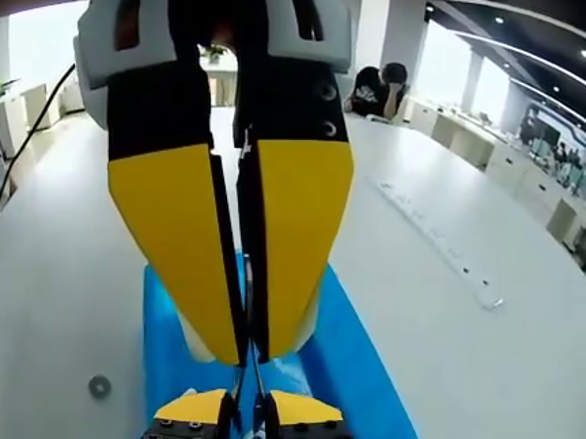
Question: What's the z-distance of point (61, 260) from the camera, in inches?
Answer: 8.2 in, roughly.

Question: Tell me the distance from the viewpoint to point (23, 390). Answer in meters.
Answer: The depth is 0.102 m.

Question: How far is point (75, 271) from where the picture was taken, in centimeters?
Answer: It's 20.3 cm away.

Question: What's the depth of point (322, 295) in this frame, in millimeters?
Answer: It's 192 mm away.

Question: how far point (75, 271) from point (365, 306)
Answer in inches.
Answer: roughly 10.4 in

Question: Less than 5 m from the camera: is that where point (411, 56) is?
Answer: yes

